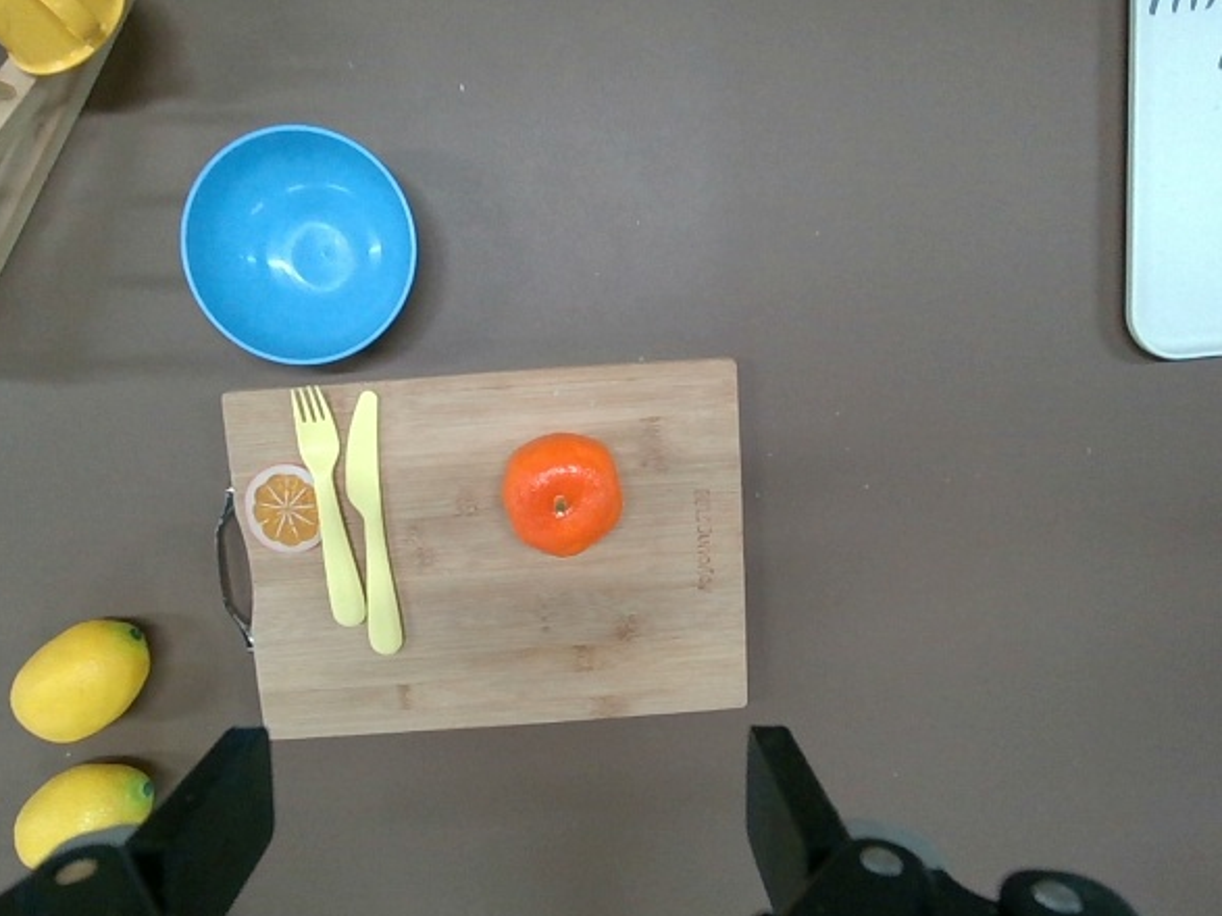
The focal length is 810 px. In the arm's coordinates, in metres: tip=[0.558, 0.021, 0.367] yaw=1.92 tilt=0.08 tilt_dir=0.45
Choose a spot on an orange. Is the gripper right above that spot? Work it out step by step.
Orange: at (563, 484)
Going straight down, the gripper lands at: (541, 454)
Offset right in the picture ≈ 0.013 m
Offset up in the picture ≈ -0.015 m
Picture right, in the arm's axes = (cos(yaw), sin(yaw)) = (cos(1.92), sin(1.92)) = (-0.342, 0.940)
Picture up, in the arm's axes = (-sin(yaw), cos(yaw)) = (-0.940, -0.342)
Move = offset right · picture right + offset up · picture up = 0.013 · (-0.342, 0.940) + (-0.015) · (-0.940, -0.342) = (0.010, 0.017) m
Target = tip + move = (0.558, 0.021) + (0.010, 0.017) = (0.568, 0.038) m
Distance to move = √(0.010² + 0.017²) = 0.01972 m
Lined up (within 0.02 m)? 0.01972 < 0.02, so yes
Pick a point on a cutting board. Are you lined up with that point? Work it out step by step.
Cutting board: at (627, 627)
Going straight down, the gripper lands at: (541, 454)
Offset right in the picture ≈ 0.055 m
Offset up in the picture ≈ -0.127 m
Picture right, in the arm's axes = (cos(yaw), sin(yaw)) = (cos(1.92), sin(1.92)) = (-0.342, 0.940)
Picture up, in the arm's axes = (-sin(yaw), cos(yaw)) = (-0.940, -0.342)
Move = offset right · picture right + offset up · picture up = 0.055 · (-0.342, 0.940) + (-0.127) · (-0.940, -0.342) = (0.101, 0.095) m
Target = tip + move = (0.558, 0.021) + (0.101, 0.095) = (0.659, 0.116) m
Distance to move = √(0.101² + 0.095²) = 0.139 m
Lined up (within 0.02 m)? 0.139 ≥ 0.02, so no
